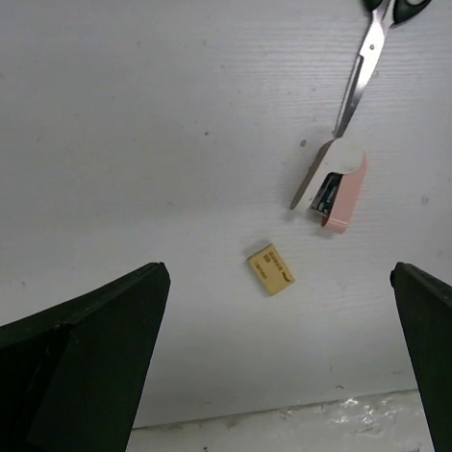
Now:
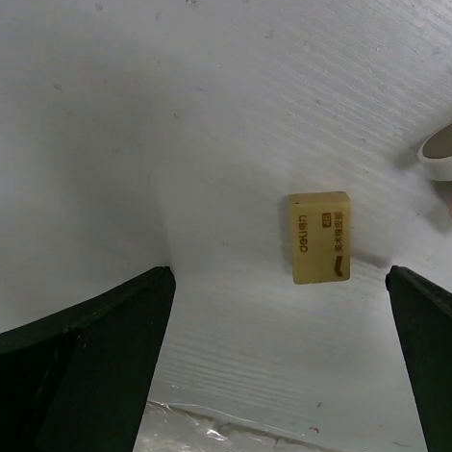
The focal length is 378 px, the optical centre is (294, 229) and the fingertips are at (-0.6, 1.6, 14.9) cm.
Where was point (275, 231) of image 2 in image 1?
[249, 278]
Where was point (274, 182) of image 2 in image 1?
[236, 255]
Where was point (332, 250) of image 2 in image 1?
[278, 271]
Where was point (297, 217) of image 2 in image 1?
[254, 264]
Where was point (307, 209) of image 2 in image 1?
[255, 258]
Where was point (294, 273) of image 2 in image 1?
[267, 291]
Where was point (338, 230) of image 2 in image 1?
[275, 260]
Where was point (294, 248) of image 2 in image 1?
[261, 279]
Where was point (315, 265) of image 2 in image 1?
[275, 282]
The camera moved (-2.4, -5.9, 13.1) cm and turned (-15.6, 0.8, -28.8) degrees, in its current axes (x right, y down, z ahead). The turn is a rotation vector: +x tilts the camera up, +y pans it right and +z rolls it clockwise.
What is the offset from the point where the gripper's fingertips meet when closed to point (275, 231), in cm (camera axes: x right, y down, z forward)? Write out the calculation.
In image 1: (249, 278)
Lens distortion: small
Corrected for the turn = (249, 278) rotated by (15.6, -0.8, 28.8) degrees = (251, 149)
Parallax in y = 149 − 231 = -82 px
Pixels from centre = 149 − 229 = -80 px
Depth = (focal length × move down − pixels from centre × move ahead) ÷ parallax = (378 × (-5.9) − (-80) × 13.1) ÷ (-82) = (-2230.2 − (-1048)) ÷ (-82) = -1182.2 ÷ (-82) = 14.4 cm
Right of the camera = (x − centre x) × depth ÷ focal length = (275 − 294) × 14.4 ÷ 378 = -0.7 cm
Down from the camera = (y − centre y) × depth ÷ focal length = (231 − 229) × 14.4 ÷ 378 = 0.1 cm
Offset = (right, down, depth) − fingertips = (-0.7, 0.1, 14.4) − (-0.6, 1.6, 14.9) = (-0.1, -1.5, -0.5) cm
Between the fingers? maybe
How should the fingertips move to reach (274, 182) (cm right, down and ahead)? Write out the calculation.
In image 1: (236, 255)
Lens distortion: small
Corrected for the turn = (236, 255) rotated by (15.6, -0.8, 28.8) degrees = (250, 121)
Parallax in y = 121 − 182 = -61 px
Pixels from centre = 121 − 229 = -108 px
Depth = (focal length × move down − pixels from centre × move ahead) ÷ parallax = (378 × (-5.9) − (-108) × 13.1) ÷ (-61) = (-2230.2 − (-1414.8)) ÷ (-61) = -815.4 ÷ (-61) = 13.4 cm
Right of the camera = (x − centre x) × depth ÷ focal length = (274 − 294) × 13.4 ÷ 378 = -0.7 cm
Down from the camera = (y − centre y) × depth ÷ focal length = (182 − 229) × 13.4 ÷ 378 = -1.7 cm
Offset = (right, down, depth) − fingertips = (-0.7, -1.7, 13.4) − (-0.6, 1.6, 14.9) = (-0.1, -3.3, -1.5) cm
Between the fingers? no
